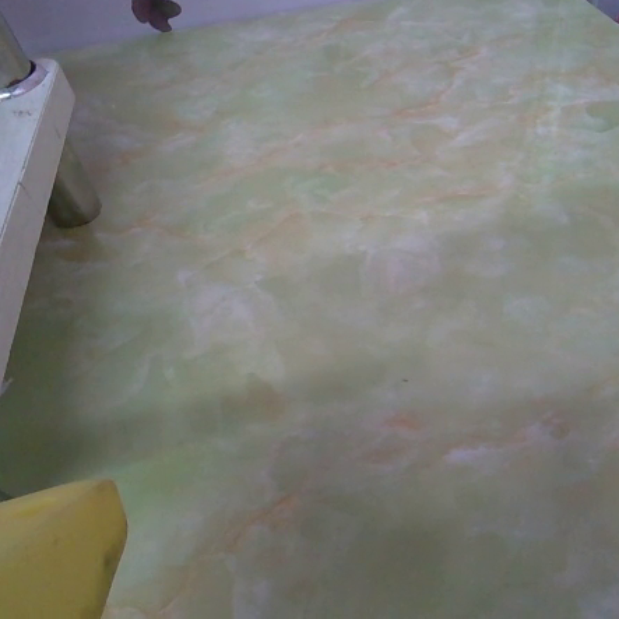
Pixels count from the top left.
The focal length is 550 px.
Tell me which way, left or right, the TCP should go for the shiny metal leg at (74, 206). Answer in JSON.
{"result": "left"}

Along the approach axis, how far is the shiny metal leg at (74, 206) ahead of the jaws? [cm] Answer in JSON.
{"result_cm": 16.7}

